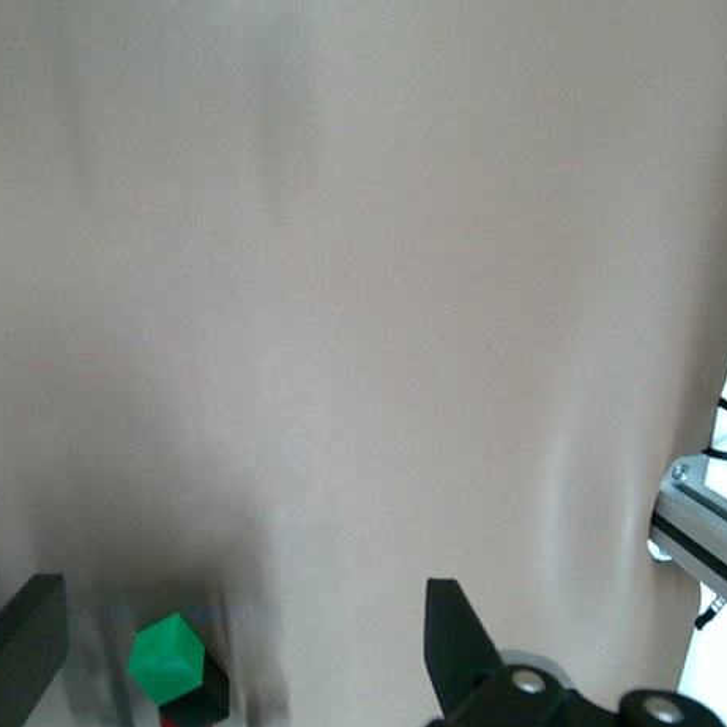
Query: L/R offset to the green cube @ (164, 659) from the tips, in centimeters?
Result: left by 6.6 centimetres
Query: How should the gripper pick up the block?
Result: Line the fingers up with two opposite sides of the block and close them gently.
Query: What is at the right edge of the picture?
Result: A grey metal bar with black cables
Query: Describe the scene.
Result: A wrist camera looks over a plain, slightly wrinkled beige-grey surface with soft shadows. A small green cube sits near the bottom left, between dark gripper fingers. At the right edge there is a grey metal bar with a black cable, against a bright white background.
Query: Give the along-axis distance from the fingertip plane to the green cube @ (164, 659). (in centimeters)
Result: 20.7 centimetres
